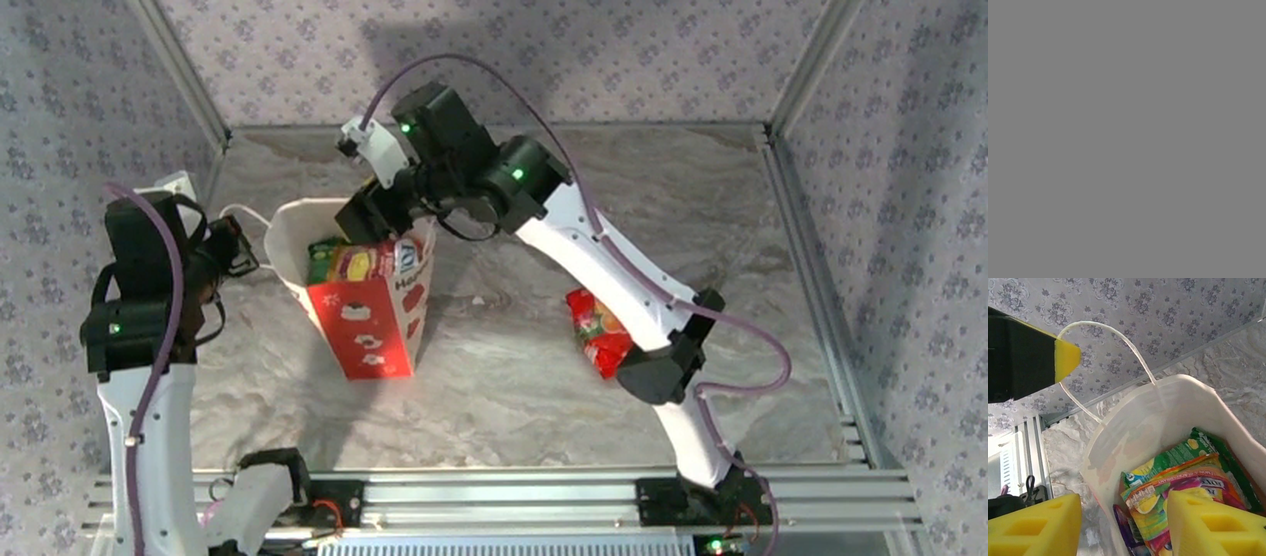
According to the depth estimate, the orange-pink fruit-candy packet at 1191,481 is 26.1 cm from the camera.
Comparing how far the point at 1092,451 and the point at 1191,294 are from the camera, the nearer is the point at 1092,451.
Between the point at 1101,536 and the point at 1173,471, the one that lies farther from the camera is the point at 1101,536.
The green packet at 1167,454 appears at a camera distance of 31.8 cm.
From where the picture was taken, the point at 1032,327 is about 15.5 cm away.
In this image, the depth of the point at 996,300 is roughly 39.6 cm.
